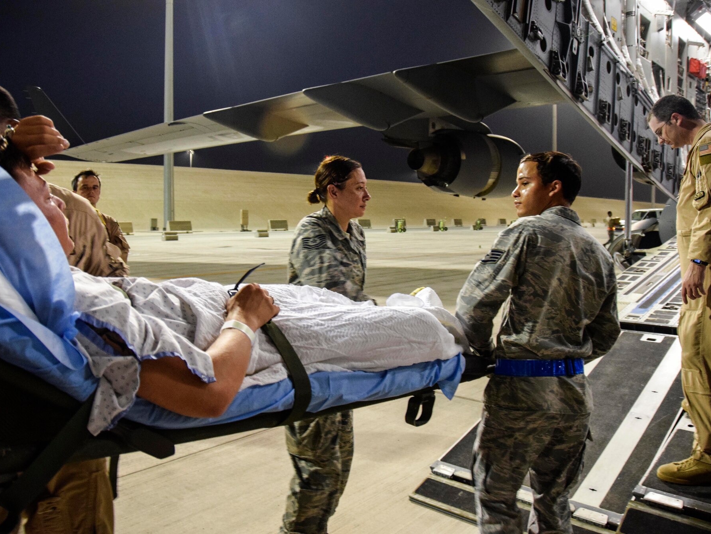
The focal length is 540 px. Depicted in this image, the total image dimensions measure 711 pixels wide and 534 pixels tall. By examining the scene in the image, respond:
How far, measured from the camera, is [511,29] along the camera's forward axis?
4759mm

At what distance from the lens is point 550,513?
6.47 ft

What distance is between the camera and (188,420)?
4.34 ft

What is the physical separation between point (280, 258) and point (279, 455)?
434 inches

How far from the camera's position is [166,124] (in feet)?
32.1

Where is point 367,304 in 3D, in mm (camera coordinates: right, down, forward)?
(45, 145, 2079)

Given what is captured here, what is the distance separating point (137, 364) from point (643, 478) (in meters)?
2.45

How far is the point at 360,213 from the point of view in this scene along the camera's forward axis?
2.47 metres

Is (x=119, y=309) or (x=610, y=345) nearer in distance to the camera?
(x=119, y=309)

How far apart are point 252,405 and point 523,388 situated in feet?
3.19

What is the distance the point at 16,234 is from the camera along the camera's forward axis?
3.65 feet

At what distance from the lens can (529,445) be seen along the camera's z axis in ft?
6.15

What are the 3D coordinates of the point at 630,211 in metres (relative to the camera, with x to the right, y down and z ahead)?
(3.96, -0.80, 7.79)

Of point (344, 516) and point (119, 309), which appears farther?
point (344, 516)

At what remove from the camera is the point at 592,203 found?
73.4 meters

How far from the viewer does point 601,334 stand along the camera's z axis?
6.85 feet

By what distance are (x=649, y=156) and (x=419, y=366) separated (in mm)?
8193

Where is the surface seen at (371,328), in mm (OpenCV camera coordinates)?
(50, 195, 1695)

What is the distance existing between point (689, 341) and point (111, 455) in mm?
2638

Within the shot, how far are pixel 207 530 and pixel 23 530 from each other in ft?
2.18

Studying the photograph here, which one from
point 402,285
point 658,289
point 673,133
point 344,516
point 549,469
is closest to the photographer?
point 549,469

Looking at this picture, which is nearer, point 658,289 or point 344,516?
point 344,516

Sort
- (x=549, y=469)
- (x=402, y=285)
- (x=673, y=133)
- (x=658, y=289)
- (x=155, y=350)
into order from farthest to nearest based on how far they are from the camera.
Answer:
(x=402, y=285) > (x=658, y=289) > (x=673, y=133) > (x=549, y=469) > (x=155, y=350)
